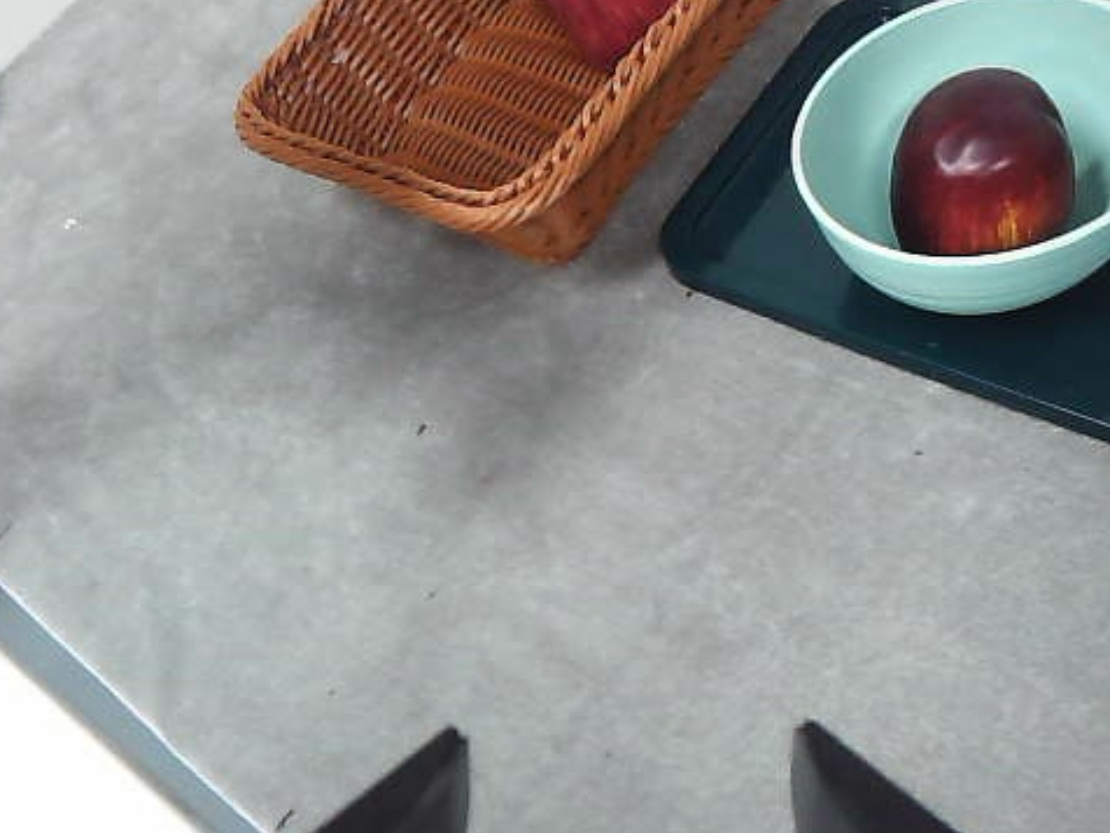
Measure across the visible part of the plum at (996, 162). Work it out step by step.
Physical size ≈ 5.4 cm
Edge pixels: (894, 162), (1071, 162)
Size in the image = 1071 − 894 = 177 px
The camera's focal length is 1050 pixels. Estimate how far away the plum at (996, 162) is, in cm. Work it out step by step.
Distance = focal length × physical size / size in the image = 1050 × 5.4 / 177 = 32.0 cm
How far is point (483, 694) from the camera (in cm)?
36.2
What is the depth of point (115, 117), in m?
0.622
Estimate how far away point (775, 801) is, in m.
0.314
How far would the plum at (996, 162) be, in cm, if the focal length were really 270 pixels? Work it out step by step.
Distance = focal length × physical size / size in the image = 270 × 5.4 / 177 = 8.2 cm
